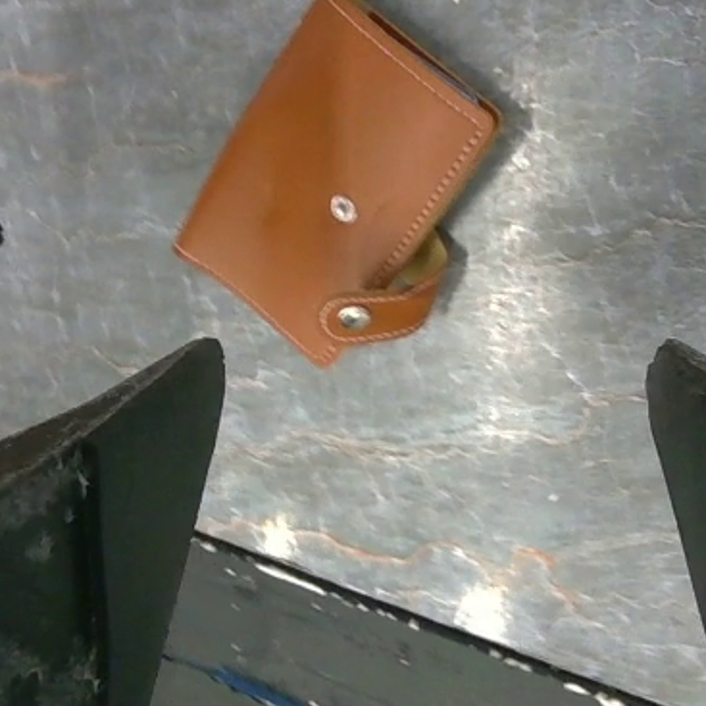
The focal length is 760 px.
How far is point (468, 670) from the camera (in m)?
0.275
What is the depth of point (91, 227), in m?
0.311
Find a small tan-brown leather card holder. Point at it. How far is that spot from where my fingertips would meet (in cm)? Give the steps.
Where the fingertips would meet: at (432, 361), depth ≈ 14.9 cm
Small tan-brown leather card holder: at (358, 143), depth ≈ 23.2 cm
Ahead = object depth - fingertip depth = 23.2 - 14.9 = 8.3 cm
Right of the fingertips ≈ -2.4 cm
Down from the fingertips ≈ -5.7 cm
Distance = sqrt(ahead^2 + right^2 + down^2) = sqrt(8.3^2 + (-2.4)^2 + (-5.7)^2) = 10.4 cm
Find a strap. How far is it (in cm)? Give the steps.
Location: (393, 312)
Edge pixels: (333, 340), (445, 268)
Size in pixels = sqrt((445 - 333)^2 + (340 - 268)^2) = 133 px
Physical size ≈ 4.1 cm
Distance = focal length * physical size / size in pixels = 760 * 4.1 / 133 = 23.4 cm
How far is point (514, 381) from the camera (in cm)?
24.7
